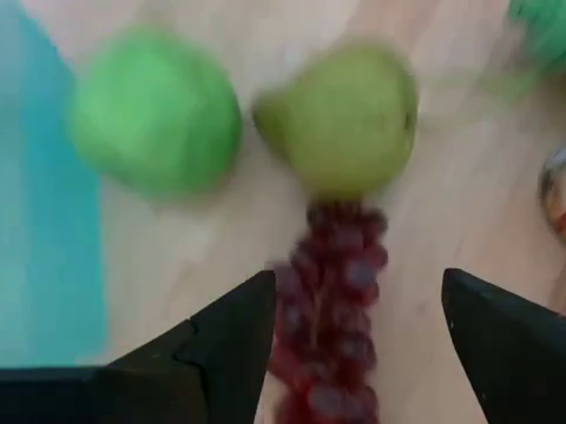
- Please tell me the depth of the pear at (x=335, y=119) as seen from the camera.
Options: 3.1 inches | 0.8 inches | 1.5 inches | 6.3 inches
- 6.3 inches
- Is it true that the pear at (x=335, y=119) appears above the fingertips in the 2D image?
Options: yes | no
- yes
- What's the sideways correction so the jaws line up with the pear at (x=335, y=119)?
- 0.2 inches left.
